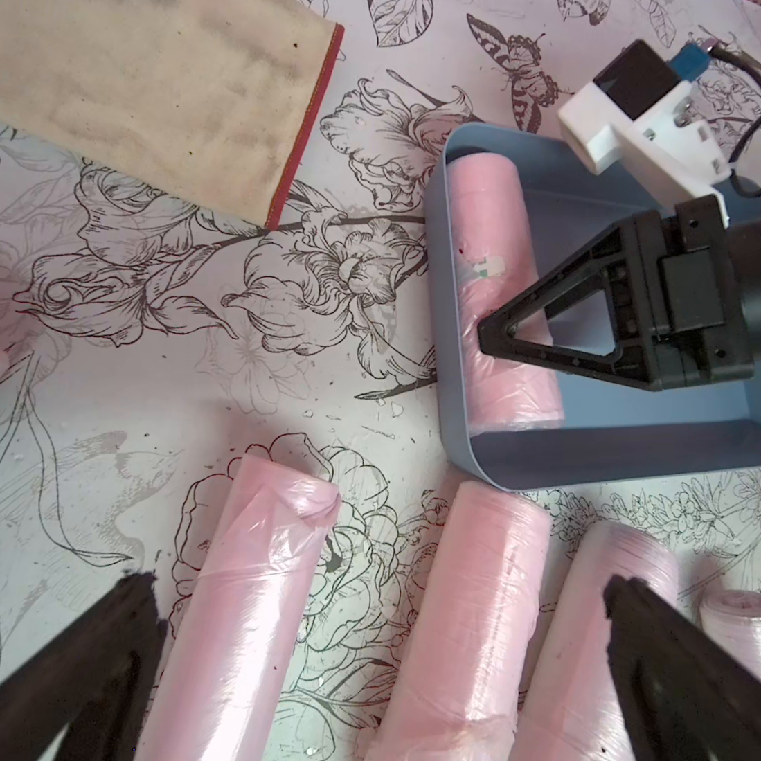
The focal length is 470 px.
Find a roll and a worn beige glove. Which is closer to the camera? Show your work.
Roll: at (451, 713), depth ~ 18.5 cm
Worn beige glove: at (105, 41), depth ~ 22.0 cm
Depths: 18.5 < 22.0
Closer to the camera: roll
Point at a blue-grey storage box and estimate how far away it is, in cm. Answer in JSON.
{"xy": [631, 433], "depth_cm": 29.8}
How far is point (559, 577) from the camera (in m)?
0.264
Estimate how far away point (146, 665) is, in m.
0.091
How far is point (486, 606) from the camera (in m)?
0.199
